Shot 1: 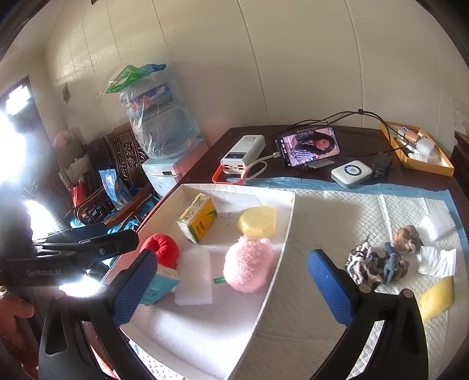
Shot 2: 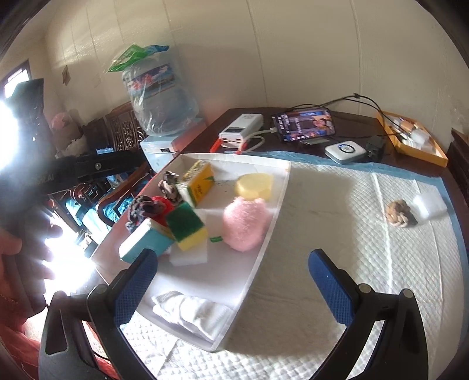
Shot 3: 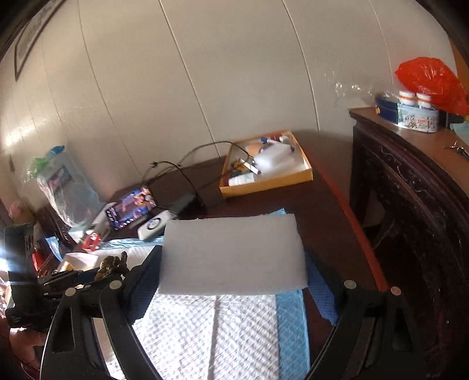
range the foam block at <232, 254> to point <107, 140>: 859 millimeters.
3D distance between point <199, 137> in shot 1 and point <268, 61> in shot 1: 526 millimeters.
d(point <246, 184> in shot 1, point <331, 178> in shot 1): 191 millimeters.
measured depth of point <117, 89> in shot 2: 926 millimeters.
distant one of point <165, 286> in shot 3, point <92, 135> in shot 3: Point <92, 135> in shot 3.
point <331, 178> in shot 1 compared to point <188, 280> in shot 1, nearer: Point <188, 280> in shot 1.
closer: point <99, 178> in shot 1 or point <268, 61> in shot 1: Point <268, 61> in shot 1.
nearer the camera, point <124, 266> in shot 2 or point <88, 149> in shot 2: Point <124, 266> in shot 2.
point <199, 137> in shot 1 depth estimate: 901 millimeters.
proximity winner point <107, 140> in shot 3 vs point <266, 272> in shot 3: Point <266, 272> in shot 3.
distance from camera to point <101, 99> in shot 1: 983 millimeters.
